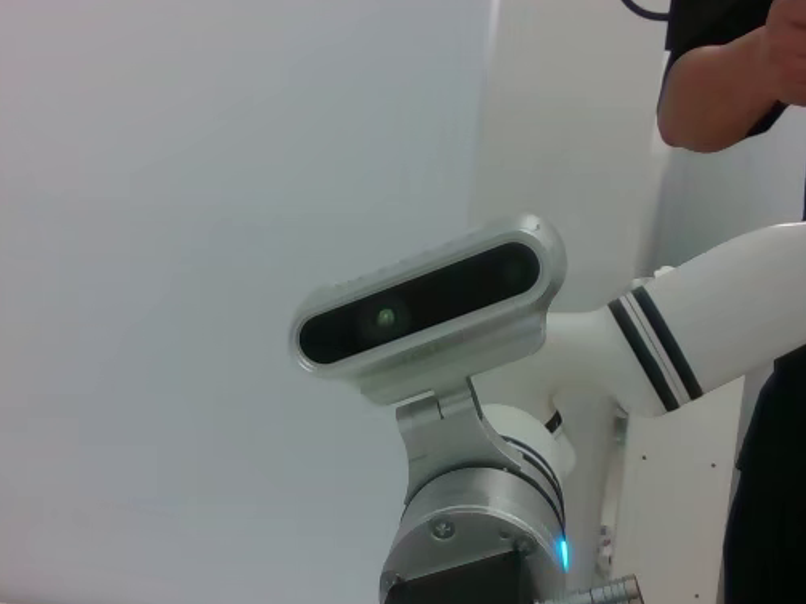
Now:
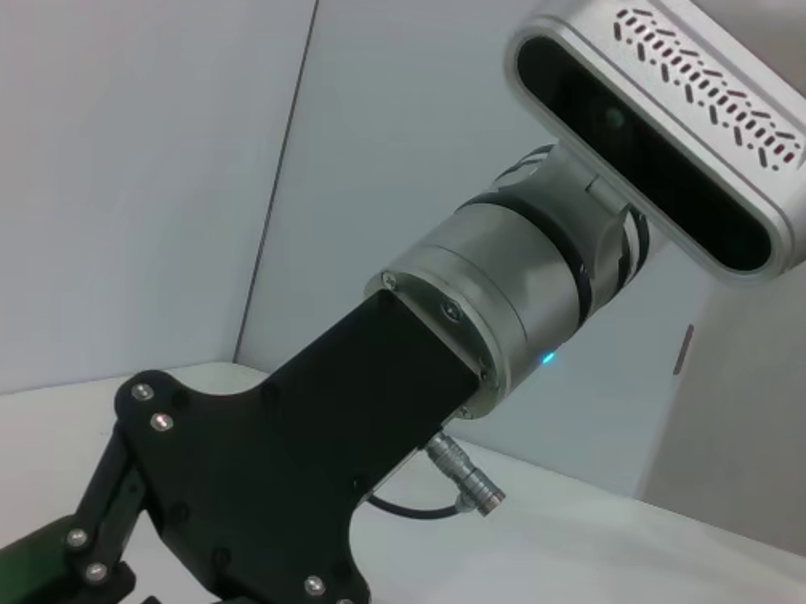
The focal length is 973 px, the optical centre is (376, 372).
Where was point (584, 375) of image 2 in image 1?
[343, 529]
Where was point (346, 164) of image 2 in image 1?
[32, 341]
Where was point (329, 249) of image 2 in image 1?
[28, 440]
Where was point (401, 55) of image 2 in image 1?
[75, 214]
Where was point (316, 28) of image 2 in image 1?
out of view
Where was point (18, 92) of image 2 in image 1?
out of view
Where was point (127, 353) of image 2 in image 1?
out of view
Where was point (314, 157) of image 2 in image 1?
out of view
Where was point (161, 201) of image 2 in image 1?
out of view
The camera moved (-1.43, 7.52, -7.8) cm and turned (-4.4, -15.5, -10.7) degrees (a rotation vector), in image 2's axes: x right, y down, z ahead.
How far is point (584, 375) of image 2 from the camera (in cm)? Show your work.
In image 1: (343, 529)
Lens distortion: small
Corrected for the turn = (343, 529) rotated by (4.4, 15.5, 10.7) degrees = (586, 472)
Shift in y = 472 - 375 = 97 px
Pixels from centre = 472 - 372 = 100 px
Depth = (focal length * move down - pixels from centre * move ahead) / shift = (973 * 7.52 - 100 * (-7.8)) / 97 = (7316.96 - (-780)) / 97 = 8096.96 / 97 = 83.5 cm
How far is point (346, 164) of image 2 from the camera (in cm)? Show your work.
In image 1: (32, 341)
Lens distortion: small
Corrected for the turn = (32, 341) rotated by (4.4, 15.5, 10.7) degrees = (324, 233)
Shift in y = 233 - 164 = 69 px
Pixels from centre = 233 - 372 = -139 px
Depth = (focal length * move down - pixels from centre * move ahead) / shift = (973 * 7.52 - (-139) * (-7.8)) / 69 = (7316.96 - 1084.2) / 69 = 6232.76 / 69 = 90.3 cm
